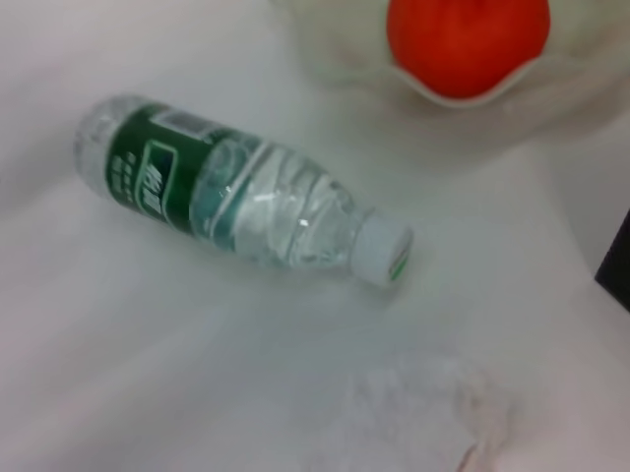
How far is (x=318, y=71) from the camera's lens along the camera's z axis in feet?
1.209

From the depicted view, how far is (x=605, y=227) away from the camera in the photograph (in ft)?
0.935

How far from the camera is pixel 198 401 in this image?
283mm

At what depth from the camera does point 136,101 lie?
309 mm

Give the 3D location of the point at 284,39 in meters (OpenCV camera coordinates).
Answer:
(-0.024, -0.128, 0.387)

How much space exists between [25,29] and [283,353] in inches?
13.00

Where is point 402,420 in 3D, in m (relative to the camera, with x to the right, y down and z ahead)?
(0.035, 0.080, 0.261)

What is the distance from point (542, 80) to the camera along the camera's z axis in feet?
1.073

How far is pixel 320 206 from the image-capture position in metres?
0.269

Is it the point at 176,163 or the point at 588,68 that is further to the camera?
the point at 588,68

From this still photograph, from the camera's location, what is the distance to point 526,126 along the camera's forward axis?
320 mm

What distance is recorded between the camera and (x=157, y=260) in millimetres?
326

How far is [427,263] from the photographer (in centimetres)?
29.4

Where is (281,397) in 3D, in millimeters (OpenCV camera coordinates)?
(-19, 74, 276)

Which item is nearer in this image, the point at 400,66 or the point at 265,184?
the point at 265,184

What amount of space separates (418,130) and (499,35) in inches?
2.50

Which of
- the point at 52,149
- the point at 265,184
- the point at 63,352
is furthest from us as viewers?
the point at 52,149

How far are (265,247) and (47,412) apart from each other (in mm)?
137

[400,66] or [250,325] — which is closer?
[250,325]

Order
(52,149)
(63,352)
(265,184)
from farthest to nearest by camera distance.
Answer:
1. (52,149)
2. (63,352)
3. (265,184)

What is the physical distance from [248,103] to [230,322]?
142mm
